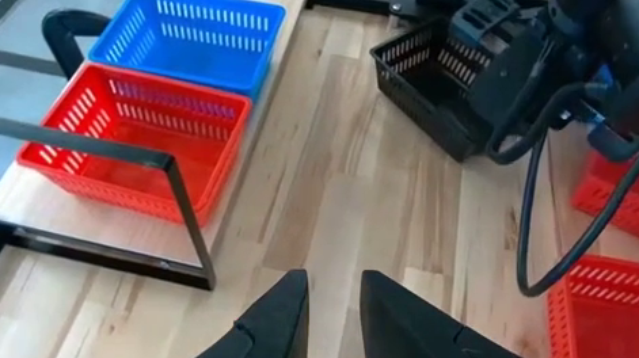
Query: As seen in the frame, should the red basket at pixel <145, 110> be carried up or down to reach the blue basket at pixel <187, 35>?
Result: Up.
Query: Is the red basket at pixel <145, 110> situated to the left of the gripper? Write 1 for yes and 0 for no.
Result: 1
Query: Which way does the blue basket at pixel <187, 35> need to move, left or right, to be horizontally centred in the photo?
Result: Right.
